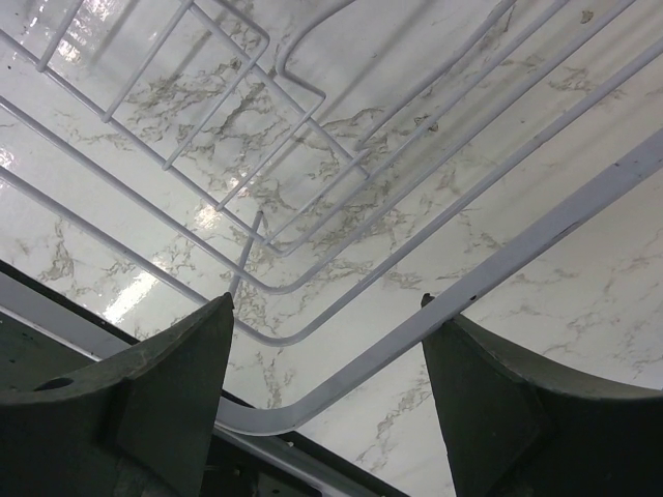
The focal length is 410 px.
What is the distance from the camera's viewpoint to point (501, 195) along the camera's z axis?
226 mm

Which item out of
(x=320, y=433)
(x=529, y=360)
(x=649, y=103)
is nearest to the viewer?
(x=529, y=360)

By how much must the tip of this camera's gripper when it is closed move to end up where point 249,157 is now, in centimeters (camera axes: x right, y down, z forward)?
(-4.0, -6.8, 6.1)

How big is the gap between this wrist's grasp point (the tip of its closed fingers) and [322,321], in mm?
119

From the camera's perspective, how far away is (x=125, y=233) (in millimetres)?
230

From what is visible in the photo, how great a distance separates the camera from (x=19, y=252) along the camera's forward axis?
0.769 feet

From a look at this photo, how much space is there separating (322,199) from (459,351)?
0.137 metres

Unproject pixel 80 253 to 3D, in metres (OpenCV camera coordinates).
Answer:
(-0.147, 0.002, 0.236)

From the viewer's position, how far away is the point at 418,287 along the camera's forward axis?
0.258 metres

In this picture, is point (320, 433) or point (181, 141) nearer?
point (181, 141)

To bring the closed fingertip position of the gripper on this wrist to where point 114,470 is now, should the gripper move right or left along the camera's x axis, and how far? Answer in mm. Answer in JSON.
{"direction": "left", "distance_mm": 35}

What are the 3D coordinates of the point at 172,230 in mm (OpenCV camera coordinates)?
(-90, -11, 231)

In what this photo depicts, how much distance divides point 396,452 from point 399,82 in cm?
30.6

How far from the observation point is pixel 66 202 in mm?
219

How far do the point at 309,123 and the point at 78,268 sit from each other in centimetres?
16.5

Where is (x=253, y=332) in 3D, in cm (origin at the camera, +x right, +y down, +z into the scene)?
(-5.0, 5.5, 26.8)

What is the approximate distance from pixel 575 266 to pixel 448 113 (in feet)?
0.443

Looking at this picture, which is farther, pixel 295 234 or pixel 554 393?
pixel 295 234

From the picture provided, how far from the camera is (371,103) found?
0.197m

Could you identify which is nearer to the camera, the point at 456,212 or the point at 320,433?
the point at 456,212

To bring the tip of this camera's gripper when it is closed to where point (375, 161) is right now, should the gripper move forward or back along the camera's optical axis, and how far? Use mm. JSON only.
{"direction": "forward", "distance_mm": 64}

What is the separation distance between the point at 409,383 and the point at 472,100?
206mm

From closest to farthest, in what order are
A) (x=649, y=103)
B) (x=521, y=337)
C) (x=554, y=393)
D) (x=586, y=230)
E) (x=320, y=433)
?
(x=554, y=393) → (x=649, y=103) → (x=586, y=230) → (x=521, y=337) → (x=320, y=433)

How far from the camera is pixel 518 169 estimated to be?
0.219m

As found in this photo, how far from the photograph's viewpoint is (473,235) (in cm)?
23.9

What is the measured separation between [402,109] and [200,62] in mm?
98

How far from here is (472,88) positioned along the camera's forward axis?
195 mm
